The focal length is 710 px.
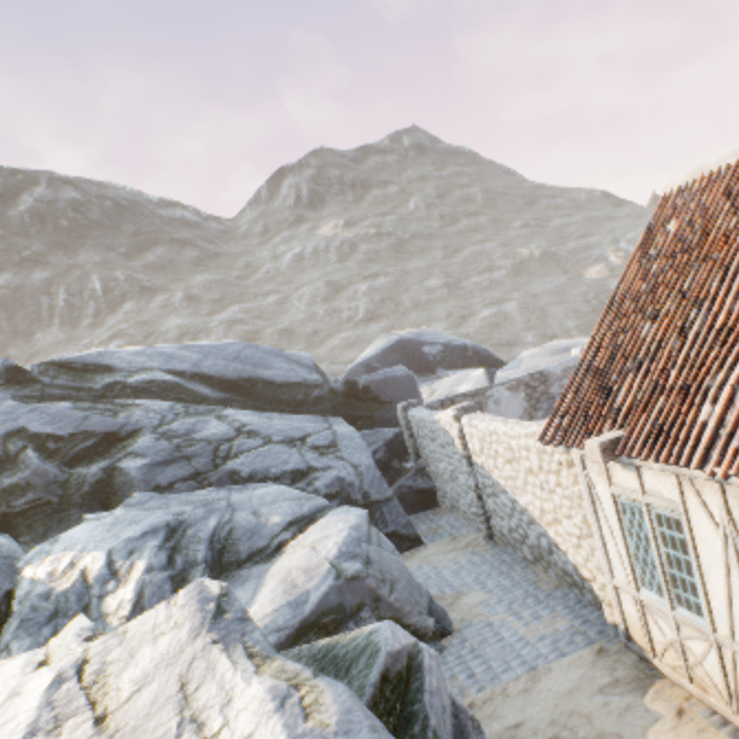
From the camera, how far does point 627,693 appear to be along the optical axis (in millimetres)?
7893

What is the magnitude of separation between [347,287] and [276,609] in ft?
237

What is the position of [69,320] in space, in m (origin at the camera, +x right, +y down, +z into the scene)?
(-32.20, -4.58, 84.50)

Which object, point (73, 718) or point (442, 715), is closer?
point (73, 718)

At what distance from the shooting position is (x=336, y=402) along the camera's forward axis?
2279 cm

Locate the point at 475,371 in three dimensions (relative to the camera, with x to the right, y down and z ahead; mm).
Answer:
(4283, 203, 27563)

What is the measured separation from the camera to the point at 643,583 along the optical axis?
802 cm

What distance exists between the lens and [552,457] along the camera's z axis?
10637 mm

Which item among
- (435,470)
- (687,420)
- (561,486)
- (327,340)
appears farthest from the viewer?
(327,340)

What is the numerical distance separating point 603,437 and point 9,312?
3435 inches

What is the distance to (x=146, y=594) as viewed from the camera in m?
10.8

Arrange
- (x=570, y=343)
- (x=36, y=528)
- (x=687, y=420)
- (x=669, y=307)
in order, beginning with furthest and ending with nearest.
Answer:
(x=570, y=343) → (x=36, y=528) → (x=669, y=307) → (x=687, y=420)

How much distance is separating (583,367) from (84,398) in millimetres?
15016

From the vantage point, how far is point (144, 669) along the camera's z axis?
467 cm

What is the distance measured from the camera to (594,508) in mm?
8825

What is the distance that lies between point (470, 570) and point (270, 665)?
34.7ft

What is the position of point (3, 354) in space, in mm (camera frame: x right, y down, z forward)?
(-37142, -843, 80097)

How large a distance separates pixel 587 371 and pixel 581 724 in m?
4.66

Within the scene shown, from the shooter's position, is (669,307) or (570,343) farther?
(570,343)

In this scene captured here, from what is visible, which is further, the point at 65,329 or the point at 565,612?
the point at 65,329

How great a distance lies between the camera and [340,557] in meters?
10.7

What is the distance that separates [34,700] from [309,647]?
7.12ft

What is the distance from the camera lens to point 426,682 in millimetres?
5416
